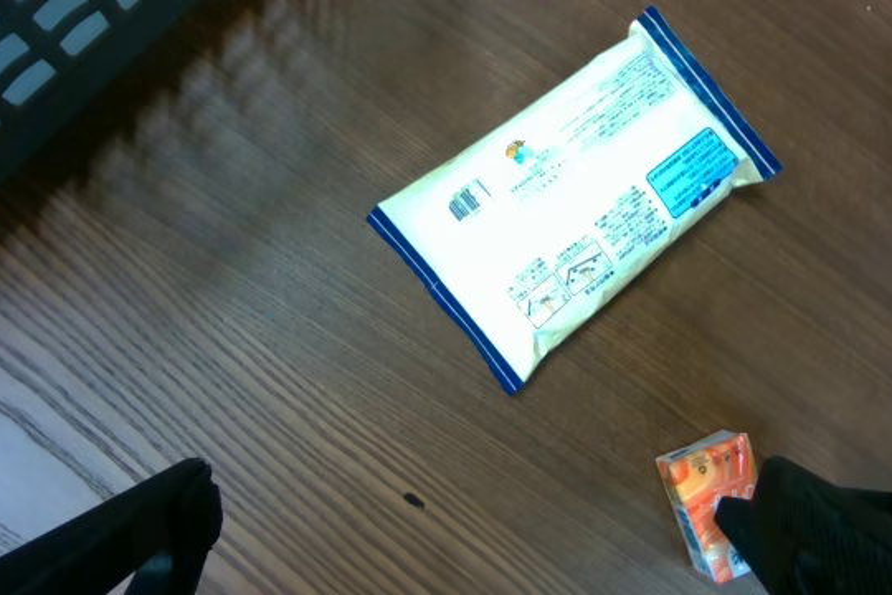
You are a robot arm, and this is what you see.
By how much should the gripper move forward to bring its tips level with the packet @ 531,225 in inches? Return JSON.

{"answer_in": 9.5}

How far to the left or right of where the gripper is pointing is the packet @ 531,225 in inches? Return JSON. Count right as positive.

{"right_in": 1.1}

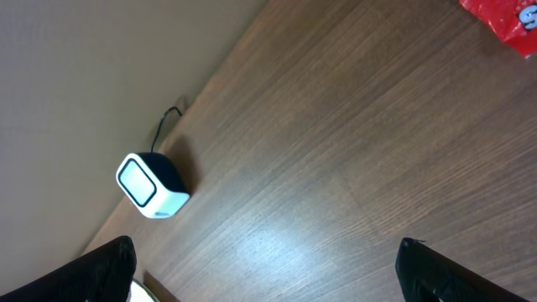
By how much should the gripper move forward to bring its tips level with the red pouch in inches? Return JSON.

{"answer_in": 8.6}

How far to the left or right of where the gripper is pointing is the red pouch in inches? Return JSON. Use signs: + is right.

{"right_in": 9.0}

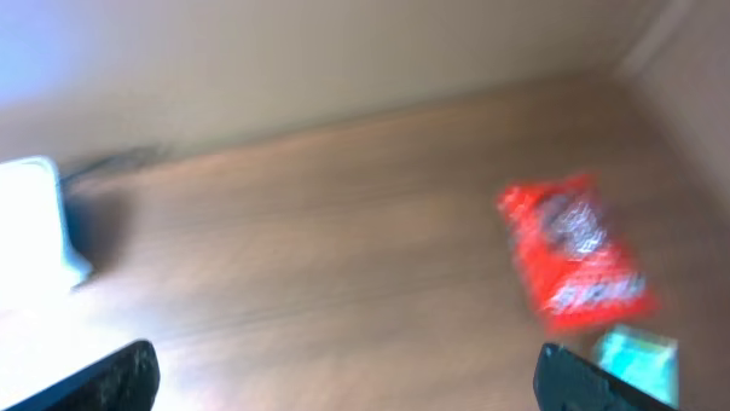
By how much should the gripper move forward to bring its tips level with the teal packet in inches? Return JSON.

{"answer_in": 8.3}

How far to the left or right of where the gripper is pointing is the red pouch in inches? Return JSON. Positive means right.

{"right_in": 9.4}

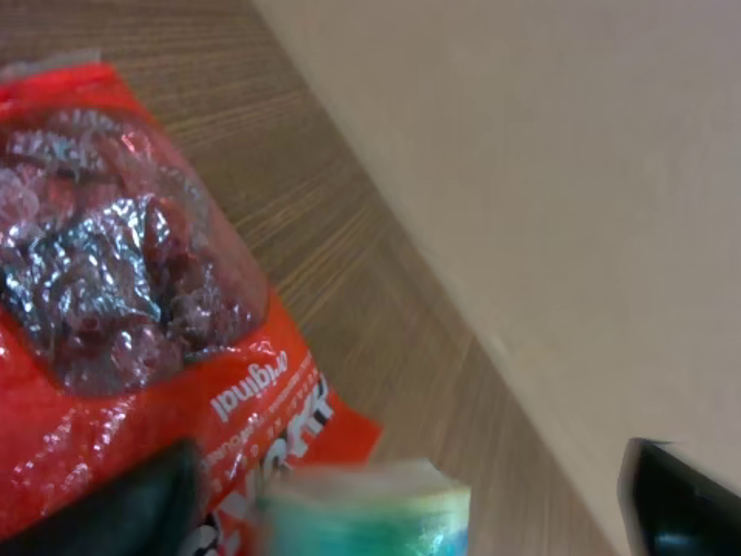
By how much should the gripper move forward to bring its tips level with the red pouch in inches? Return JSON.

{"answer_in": 1.3}

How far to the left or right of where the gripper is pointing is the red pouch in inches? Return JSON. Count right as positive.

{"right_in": -2.9}

